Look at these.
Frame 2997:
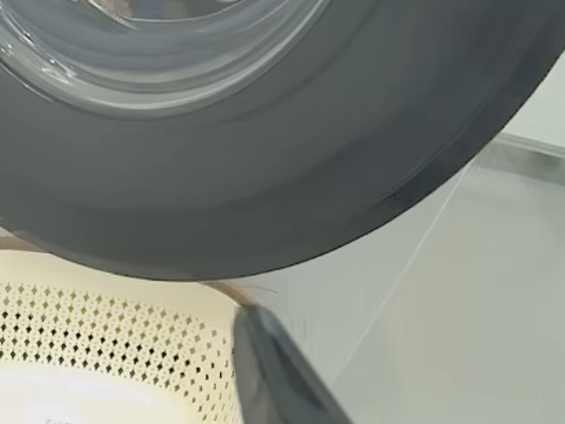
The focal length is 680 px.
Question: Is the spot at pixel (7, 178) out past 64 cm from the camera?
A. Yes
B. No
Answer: B. No

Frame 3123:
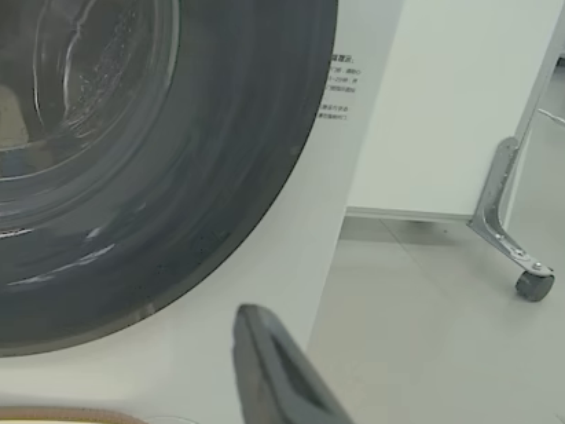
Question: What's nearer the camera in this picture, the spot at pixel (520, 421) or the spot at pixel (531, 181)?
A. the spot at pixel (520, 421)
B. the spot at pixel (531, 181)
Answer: A. the spot at pixel (520, 421)

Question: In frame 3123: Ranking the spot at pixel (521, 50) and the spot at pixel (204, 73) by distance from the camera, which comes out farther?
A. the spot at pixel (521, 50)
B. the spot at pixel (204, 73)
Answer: A. the spot at pixel (521, 50)

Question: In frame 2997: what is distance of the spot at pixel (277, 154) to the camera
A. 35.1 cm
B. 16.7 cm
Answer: A. 35.1 cm

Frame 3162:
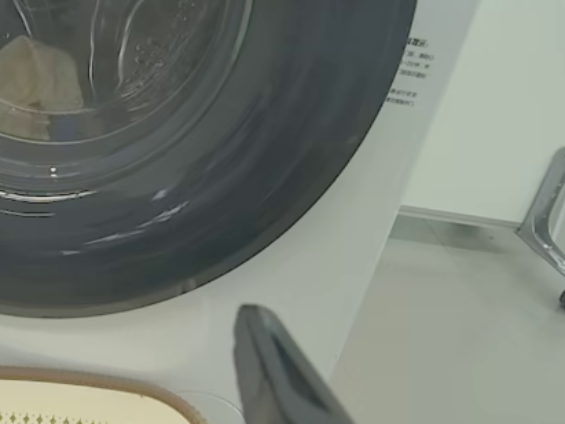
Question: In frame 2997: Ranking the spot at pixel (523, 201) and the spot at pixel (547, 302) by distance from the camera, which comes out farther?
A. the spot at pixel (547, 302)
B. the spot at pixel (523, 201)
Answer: B. the spot at pixel (523, 201)

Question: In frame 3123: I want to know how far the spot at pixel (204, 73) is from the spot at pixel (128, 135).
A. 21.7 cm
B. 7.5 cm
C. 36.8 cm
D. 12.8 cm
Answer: B. 7.5 cm

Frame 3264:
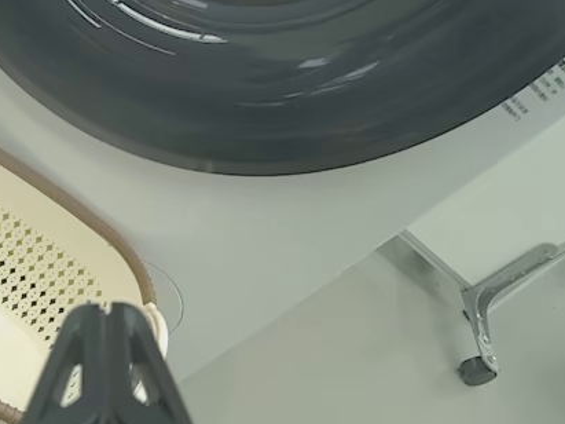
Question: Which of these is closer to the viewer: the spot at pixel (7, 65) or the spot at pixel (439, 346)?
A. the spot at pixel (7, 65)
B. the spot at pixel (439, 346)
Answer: A. the spot at pixel (7, 65)

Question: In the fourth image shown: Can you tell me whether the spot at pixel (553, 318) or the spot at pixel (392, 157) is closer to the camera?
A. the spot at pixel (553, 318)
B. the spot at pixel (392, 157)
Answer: B. the spot at pixel (392, 157)

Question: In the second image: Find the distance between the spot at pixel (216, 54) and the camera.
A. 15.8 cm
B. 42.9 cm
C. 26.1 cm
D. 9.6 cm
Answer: B. 42.9 cm

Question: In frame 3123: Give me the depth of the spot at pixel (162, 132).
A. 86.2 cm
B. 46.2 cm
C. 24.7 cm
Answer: B. 46.2 cm

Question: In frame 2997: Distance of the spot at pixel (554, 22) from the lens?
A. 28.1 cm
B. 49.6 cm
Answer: A. 28.1 cm

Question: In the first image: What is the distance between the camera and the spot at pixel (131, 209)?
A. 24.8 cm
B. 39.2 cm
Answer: B. 39.2 cm

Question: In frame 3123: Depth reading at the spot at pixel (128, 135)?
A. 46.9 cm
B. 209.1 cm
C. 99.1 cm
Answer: A. 46.9 cm

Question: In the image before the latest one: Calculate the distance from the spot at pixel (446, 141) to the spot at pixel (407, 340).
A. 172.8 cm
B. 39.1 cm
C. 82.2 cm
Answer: B. 39.1 cm

